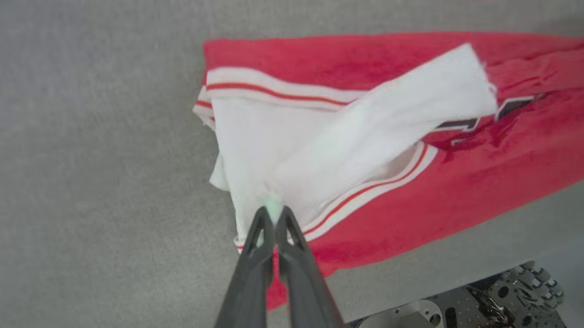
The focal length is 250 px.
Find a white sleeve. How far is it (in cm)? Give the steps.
Position in the image: (358, 146)
Edges: (358, 98), (393, 159)
Span in pixels = sqrt((393 - 358)**2 + (159 - 98)**2) = 70 px
Physical span ~ 5.3 cm
Depth = focal length * physical span / span in pixels = 250 * 5.3 / 70 = 18.9 cm
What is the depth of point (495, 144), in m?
0.188
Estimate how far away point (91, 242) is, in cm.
20.5
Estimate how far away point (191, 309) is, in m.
0.226
